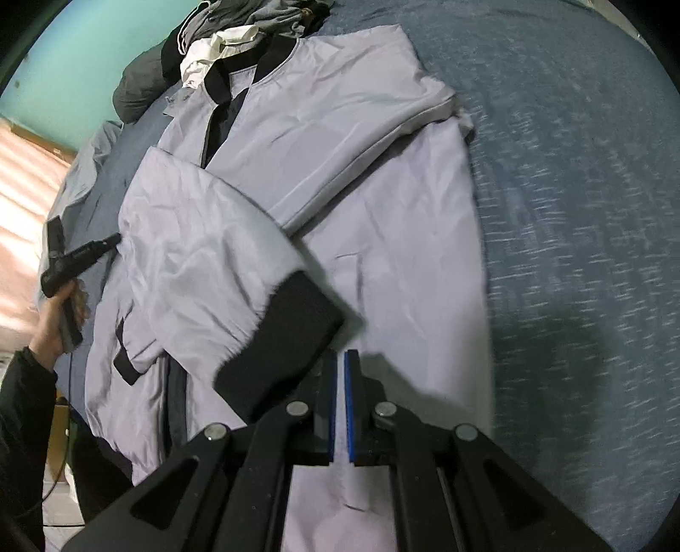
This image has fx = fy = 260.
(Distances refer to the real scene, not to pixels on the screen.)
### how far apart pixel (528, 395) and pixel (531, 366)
1.7 cm.

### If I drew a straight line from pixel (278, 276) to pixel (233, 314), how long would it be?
4.2 cm.

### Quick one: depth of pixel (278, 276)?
15.9 cm.

